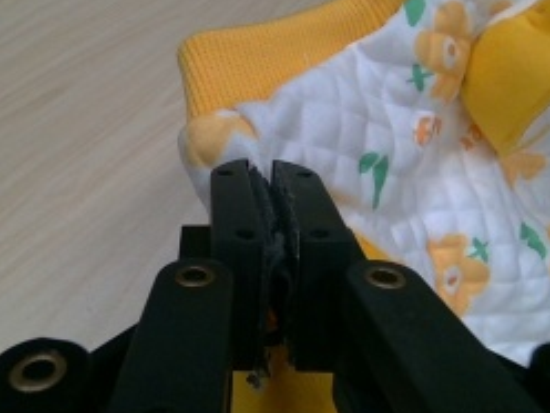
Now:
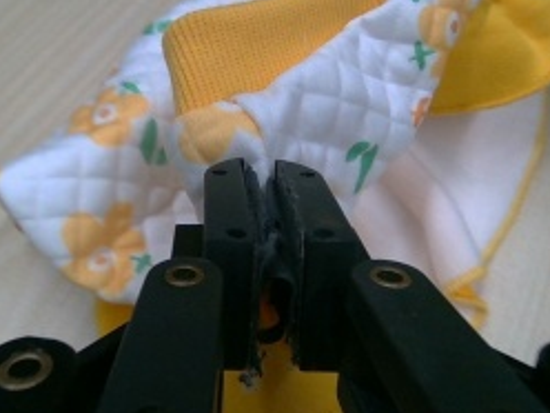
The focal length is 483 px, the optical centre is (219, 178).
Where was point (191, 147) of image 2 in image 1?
moved
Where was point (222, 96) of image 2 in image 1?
moved
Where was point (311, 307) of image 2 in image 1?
on the gripper
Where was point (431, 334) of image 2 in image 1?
on the gripper
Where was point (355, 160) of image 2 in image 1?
moved
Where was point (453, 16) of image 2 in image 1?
moved
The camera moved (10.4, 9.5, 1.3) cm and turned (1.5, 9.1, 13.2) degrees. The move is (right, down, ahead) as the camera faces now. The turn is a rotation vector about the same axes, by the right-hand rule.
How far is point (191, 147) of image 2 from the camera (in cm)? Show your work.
Same point in image 1: it moved, so can't triangulate
Estimated depth ≈ 11.4 cm
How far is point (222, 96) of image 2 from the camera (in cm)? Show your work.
Same point in image 1: it moved, so can't triangulate
Estimated depth ≈ 11.9 cm
